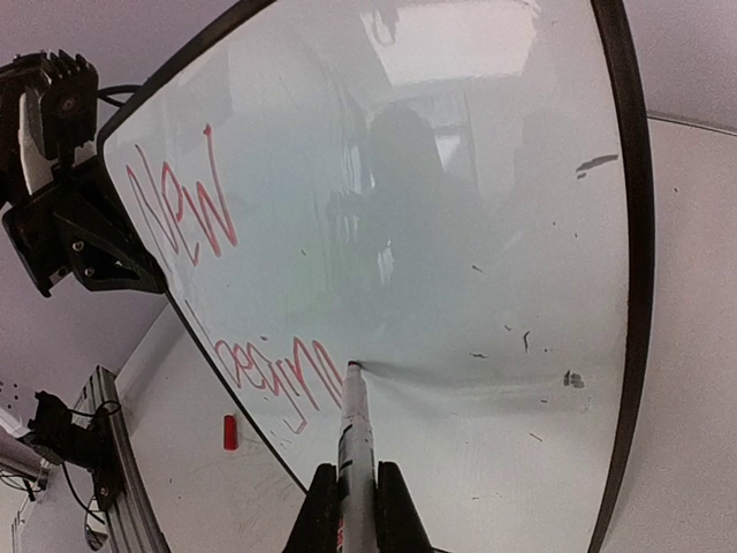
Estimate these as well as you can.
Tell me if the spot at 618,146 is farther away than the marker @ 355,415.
No.
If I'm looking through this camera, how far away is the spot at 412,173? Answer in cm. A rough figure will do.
About 9 cm.
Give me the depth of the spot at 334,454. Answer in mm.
About 201 mm.
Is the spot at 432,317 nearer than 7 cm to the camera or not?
No.
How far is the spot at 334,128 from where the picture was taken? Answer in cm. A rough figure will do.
About 9 cm.
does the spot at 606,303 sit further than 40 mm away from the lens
Yes.
